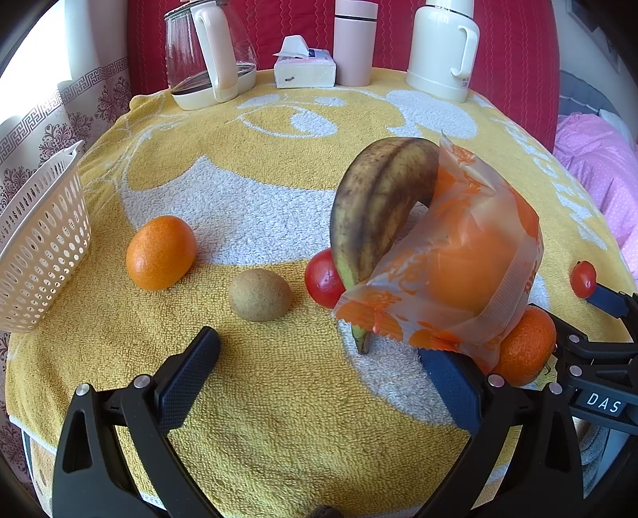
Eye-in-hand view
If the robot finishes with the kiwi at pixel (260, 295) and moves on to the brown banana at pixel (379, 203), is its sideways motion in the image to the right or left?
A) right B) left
A
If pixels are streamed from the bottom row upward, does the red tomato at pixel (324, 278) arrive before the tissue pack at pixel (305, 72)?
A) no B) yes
B
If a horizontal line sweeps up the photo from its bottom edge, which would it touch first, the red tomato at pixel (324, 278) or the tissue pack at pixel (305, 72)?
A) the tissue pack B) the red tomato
B
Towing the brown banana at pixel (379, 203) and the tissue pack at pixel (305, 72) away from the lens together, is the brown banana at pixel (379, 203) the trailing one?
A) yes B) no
A
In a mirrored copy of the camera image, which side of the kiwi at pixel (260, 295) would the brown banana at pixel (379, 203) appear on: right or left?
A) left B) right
A
